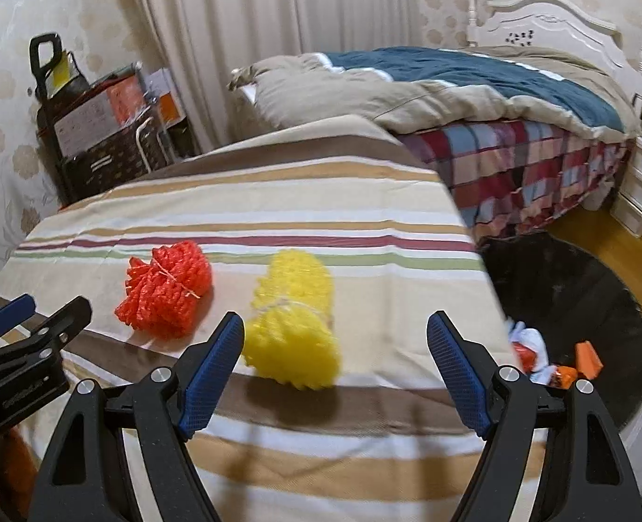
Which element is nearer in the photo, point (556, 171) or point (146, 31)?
point (556, 171)

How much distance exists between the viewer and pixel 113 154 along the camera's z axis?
2.799 ft

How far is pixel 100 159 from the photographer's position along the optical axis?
0.835 meters

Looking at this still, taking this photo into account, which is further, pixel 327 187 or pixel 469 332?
pixel 327 187

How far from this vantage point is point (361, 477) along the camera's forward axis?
11.0 cm

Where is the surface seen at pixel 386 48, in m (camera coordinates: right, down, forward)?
(0.406, -1.356, 1.449)

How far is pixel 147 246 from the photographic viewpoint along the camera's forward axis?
27.0 centimetres

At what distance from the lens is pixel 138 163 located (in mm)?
929

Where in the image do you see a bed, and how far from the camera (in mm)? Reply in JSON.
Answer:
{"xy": [476, 94], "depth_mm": 408}

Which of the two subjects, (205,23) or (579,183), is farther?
(205,23)

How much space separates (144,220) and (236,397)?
26.3cm

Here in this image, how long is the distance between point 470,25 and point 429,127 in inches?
92.43

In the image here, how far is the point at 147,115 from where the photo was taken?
1.086 m

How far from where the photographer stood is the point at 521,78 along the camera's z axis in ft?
2.375

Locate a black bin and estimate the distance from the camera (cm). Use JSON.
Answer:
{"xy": [570, 314], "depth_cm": 27.7}

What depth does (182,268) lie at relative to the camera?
0.582ft

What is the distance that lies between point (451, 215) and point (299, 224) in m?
0.138

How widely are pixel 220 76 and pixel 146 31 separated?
2.185 ft

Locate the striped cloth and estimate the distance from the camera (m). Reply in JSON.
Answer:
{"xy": [289, 216], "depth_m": 0.267}

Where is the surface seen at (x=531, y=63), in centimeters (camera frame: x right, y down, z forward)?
(124.4, -115.8, 106.2)
